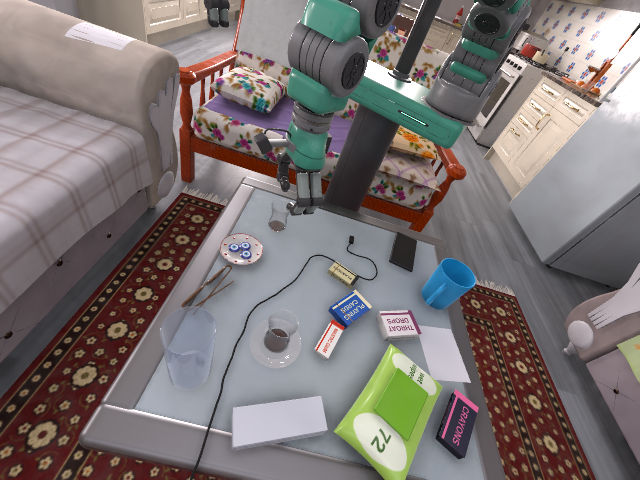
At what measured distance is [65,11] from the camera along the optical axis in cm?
243.8

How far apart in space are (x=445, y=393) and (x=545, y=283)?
180.0cm

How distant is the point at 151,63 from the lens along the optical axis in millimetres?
988

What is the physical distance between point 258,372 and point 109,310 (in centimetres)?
80.5

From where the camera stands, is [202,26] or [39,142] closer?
[39,142]

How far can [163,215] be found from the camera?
1.420m

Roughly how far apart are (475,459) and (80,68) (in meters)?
1.484

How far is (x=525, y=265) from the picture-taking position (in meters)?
2.030

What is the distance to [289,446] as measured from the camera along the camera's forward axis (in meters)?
0.482

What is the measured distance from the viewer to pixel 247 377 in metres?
0.536

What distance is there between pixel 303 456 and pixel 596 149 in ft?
8.107

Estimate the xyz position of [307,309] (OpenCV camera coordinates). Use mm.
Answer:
(-28, 158, 673)

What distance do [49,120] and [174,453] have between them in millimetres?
1086

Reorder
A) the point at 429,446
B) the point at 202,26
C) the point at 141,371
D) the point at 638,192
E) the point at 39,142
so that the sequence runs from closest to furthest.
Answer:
the point at 141,371
the point at 429,446
the point at 39,142
the point at 638,192
the point at 202,26

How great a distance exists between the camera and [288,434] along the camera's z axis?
466 millimetres

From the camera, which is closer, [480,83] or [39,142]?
[480,83]

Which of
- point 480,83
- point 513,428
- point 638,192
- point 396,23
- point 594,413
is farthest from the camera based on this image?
point 396,23

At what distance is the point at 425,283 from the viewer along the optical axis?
845 millimetres

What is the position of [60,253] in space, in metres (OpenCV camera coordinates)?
(-0.736, 0.038, 0.837)

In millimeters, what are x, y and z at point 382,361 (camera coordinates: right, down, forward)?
(126, 244, 594)

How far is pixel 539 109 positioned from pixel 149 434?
136.70 inches

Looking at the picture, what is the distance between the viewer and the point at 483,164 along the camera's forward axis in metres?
3.192
